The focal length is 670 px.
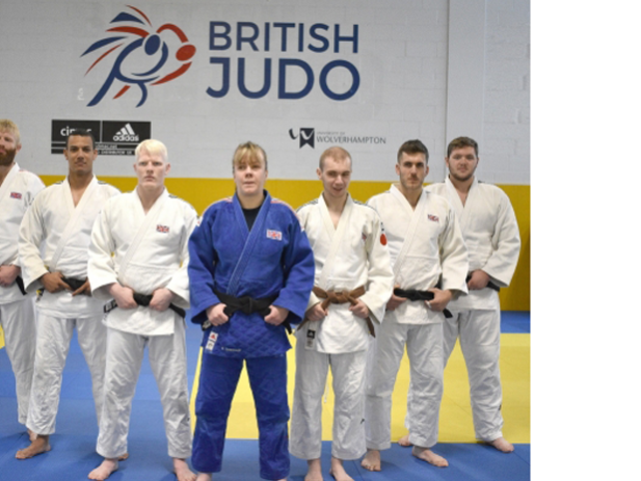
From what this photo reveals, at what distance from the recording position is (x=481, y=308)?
367 centimetres

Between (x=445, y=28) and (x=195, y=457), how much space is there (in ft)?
18.7

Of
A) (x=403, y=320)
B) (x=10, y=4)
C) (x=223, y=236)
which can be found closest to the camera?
(x=223, y=236)

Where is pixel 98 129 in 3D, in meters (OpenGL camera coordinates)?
(-2.26, 1.14, -6.59)

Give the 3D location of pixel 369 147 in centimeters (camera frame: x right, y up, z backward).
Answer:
(52, 101, -731)

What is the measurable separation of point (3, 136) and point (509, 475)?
9.79 ft

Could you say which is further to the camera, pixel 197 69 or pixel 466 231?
pixel 197 69

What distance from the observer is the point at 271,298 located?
2.74 meters

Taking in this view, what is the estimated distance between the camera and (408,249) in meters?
3.37

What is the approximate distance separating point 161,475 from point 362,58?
17.3 ft

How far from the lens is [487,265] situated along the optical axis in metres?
3.69

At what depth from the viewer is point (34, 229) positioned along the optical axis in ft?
10.4

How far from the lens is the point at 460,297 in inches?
144

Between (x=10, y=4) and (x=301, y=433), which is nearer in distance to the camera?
(x=301, y=433)

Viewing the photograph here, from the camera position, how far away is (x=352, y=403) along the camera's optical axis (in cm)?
305

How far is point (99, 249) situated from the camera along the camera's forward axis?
2.92 meters

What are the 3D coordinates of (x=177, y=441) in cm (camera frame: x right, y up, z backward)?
(-64, -90, -293)

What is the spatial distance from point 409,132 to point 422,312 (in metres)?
4.28

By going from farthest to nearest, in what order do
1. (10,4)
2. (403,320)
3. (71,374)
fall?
(10,4) → (71,374) → (403,320)

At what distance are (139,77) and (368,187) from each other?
2.70 metres

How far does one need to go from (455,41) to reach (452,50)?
10 cm

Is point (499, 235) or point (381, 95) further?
point (381, 95)

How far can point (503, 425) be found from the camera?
398cm
